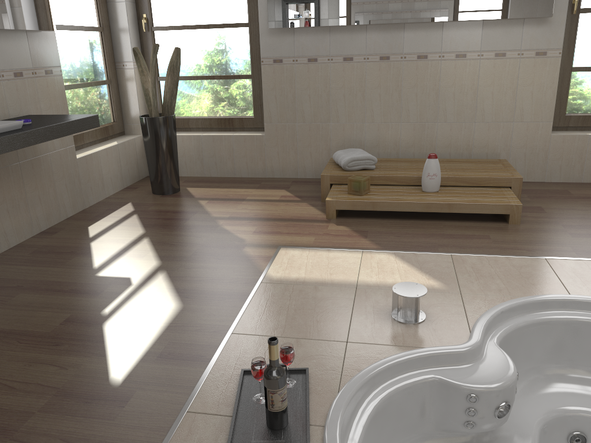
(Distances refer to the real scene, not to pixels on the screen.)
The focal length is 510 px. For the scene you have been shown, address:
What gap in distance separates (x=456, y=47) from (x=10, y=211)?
11.4ft

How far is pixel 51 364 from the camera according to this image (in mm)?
2002

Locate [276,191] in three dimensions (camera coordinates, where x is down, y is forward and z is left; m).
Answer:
(-0.25, 4.30, 0.16)

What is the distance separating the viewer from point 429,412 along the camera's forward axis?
1.98 meters

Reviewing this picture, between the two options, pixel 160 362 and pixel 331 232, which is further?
pixel 331 232

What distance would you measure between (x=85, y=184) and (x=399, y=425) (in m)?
3.08

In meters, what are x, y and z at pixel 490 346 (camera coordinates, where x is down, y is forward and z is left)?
(0.52, 2.11, -0.81)

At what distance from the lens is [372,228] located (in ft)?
11.1

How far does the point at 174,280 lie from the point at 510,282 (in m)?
1.72

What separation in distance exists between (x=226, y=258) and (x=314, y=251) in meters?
0.52

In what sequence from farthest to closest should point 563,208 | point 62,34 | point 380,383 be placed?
point 62,34, point 563,208, point 380,383

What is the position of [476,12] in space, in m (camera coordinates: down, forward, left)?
(-1.61, 3.94, -1.39)

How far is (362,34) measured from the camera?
422 centimetres

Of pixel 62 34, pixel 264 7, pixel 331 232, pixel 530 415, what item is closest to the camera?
pixel 530 415

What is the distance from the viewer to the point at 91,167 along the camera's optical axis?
407 centimetres

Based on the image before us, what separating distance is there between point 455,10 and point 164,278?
9.86 feet

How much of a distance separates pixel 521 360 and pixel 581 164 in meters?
2.55

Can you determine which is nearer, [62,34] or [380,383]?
[380,383]

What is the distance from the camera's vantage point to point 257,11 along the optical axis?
447 cm

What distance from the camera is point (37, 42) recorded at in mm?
3413

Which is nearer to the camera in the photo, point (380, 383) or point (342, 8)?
point (380, 383)

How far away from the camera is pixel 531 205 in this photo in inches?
147

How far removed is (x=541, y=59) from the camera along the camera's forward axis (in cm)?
403
